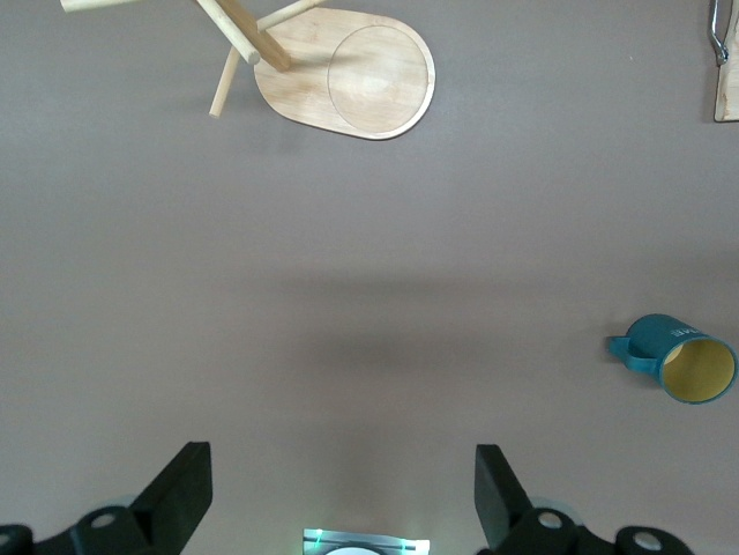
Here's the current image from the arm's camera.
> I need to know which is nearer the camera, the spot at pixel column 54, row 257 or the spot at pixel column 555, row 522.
The spot at pixel column 555, row 522
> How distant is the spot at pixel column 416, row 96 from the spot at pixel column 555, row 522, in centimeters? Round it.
51 centimetres
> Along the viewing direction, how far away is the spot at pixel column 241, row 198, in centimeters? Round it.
58 centimetres
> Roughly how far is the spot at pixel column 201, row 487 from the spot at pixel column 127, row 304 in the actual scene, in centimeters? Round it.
57 centimetres
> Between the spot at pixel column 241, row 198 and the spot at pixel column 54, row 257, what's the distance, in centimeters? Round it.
29 centimetres
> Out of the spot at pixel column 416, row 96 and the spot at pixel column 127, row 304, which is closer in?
The spot at pixel column 416, row 96
